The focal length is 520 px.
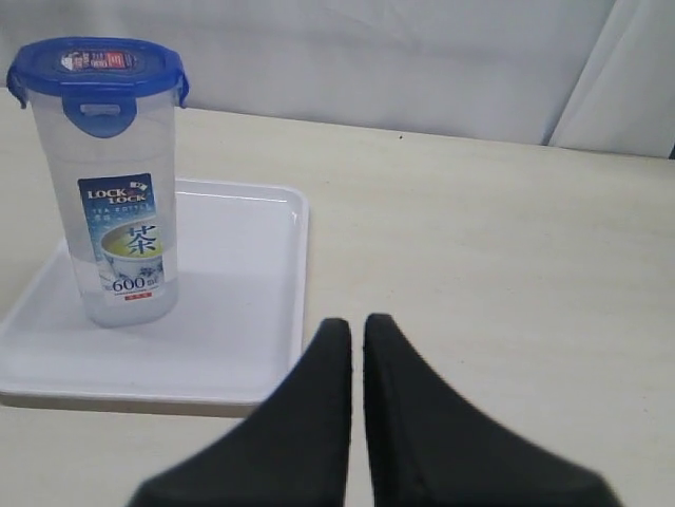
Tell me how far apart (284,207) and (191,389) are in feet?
0.766

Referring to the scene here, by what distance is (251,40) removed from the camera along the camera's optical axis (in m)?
0.666

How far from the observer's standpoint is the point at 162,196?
325 millimetres

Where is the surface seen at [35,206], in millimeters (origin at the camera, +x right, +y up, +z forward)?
(-270, 22, 470)

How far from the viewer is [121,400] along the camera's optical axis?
0.319 m

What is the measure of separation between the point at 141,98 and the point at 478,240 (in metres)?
0.358

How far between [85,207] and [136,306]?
0.089 meters

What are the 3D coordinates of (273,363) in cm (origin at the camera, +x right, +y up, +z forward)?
(-4.4, -9.2, 36.2)

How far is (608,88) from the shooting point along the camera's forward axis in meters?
0.687

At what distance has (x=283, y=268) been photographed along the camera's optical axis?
0.447 meters

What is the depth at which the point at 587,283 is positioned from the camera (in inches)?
19.15

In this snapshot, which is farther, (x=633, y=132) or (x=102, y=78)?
(x=633, y=132)

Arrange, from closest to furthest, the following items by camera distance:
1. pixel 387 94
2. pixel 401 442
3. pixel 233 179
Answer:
pixel 401 442, pixel 233 179, pixel 387 94

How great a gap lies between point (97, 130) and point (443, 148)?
0.508 metres

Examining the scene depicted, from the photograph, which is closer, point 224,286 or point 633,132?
point 224,286

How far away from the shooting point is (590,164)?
71.7 cm

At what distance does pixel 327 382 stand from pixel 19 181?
20.40 inches

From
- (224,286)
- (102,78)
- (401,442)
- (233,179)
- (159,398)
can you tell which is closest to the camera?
(401,442)

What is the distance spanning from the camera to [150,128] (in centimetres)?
28.8

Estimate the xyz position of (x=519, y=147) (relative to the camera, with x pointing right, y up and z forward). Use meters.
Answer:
(0.258, 0.119, 0.737)

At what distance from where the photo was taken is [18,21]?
646 mm

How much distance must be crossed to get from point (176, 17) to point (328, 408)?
67.0 cm
